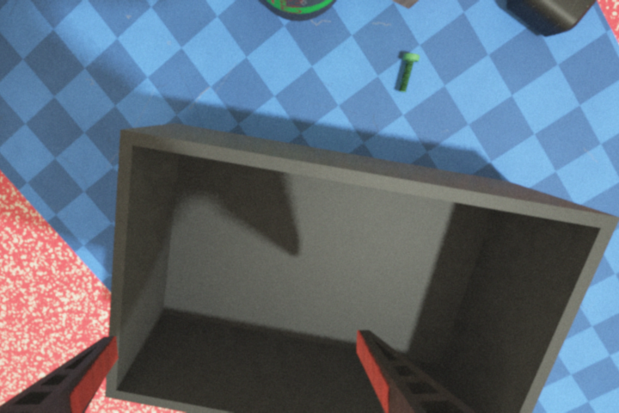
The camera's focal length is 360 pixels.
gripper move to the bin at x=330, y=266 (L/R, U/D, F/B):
2.0 inches right / 0.4 inches up / 2.6 inches forward
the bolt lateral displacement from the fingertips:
3.2 inches right
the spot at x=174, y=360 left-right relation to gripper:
left
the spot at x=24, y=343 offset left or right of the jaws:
5.8 inches left
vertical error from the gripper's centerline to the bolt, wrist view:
4.5 inches up
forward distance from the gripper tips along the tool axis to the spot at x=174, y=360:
1.5 inches
